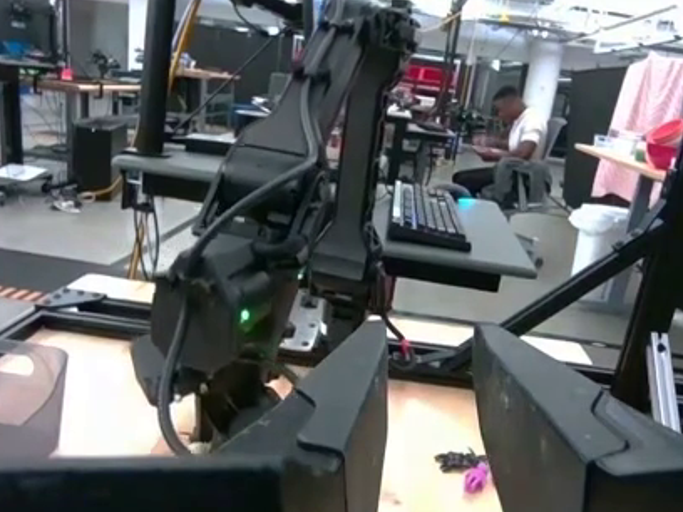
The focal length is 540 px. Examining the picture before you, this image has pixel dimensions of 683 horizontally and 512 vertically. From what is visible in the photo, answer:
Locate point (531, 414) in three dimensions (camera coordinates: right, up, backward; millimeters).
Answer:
(26, -22, -73)

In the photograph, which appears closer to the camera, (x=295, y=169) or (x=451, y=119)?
(x=295, y=169)

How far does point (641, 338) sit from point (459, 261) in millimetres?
368

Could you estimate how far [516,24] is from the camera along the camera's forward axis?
4.650 m

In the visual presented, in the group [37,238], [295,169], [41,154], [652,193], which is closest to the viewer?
[295,169]

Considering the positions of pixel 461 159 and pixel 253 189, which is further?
pixel 461 159

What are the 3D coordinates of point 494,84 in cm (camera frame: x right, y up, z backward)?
(140.3, 156.6, -483.1)

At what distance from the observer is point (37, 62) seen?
384.7 cm

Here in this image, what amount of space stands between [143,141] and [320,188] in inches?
29.85

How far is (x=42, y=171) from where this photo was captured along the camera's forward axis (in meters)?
4.222

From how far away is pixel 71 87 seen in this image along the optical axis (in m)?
4.140

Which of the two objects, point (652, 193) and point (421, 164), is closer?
point (652, 193)

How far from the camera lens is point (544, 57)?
4.696 meters

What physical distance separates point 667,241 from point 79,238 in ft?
11.277

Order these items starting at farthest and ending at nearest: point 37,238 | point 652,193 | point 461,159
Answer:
1. point 461,159
2. point 37,238
3. point 652,193

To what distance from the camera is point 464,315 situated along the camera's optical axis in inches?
110.32

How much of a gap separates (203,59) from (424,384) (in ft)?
16.856

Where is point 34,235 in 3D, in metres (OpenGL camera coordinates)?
(-1.829, 0.127, -3.376)

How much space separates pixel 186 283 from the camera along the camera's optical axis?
0.337 m

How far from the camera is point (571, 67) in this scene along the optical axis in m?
4.756

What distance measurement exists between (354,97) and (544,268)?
336.9 cm

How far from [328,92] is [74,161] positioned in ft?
13.867

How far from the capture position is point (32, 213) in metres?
3.747
